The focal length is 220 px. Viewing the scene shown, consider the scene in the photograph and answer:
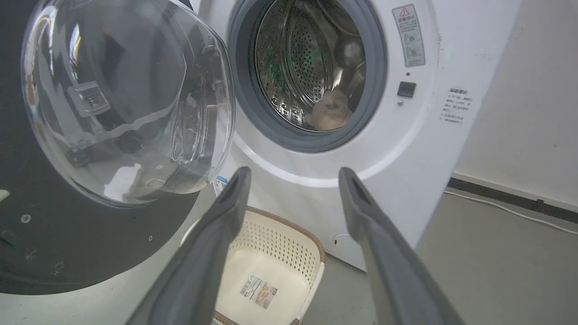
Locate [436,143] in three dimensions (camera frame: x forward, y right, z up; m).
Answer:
(0.329, 0.226, 0.026)

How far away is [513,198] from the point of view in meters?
0.761

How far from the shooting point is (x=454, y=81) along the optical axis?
0.283 meters

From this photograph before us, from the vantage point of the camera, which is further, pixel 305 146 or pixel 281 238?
pixel 281 238

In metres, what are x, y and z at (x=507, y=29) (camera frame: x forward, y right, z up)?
(0.233, 0.250, 0.149)

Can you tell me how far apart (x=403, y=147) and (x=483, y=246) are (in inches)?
22.37

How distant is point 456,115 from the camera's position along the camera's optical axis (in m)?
0.298

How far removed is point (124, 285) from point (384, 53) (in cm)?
79.8

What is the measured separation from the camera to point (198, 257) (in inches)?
2.66

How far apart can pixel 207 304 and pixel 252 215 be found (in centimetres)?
53.7

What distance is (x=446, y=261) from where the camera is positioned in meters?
0.614

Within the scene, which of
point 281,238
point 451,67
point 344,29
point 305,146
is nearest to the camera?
point 451,67

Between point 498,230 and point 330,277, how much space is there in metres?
0.590

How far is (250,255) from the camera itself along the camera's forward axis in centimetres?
63.1

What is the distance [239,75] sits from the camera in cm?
50.1

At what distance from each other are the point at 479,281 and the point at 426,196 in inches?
16.42

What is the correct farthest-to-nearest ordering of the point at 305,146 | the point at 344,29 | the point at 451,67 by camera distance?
the point at 344,29 > the point at 305,146 > the point at 451,67

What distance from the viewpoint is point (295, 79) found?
32.35 inches

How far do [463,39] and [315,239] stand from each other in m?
0.431

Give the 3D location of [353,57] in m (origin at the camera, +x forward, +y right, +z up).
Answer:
(0.702, 0.211, 0.332)

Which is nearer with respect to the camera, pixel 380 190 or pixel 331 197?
pixel 380 190

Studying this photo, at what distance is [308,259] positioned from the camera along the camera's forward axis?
1.760ft

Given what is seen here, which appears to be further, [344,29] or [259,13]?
[344,29]
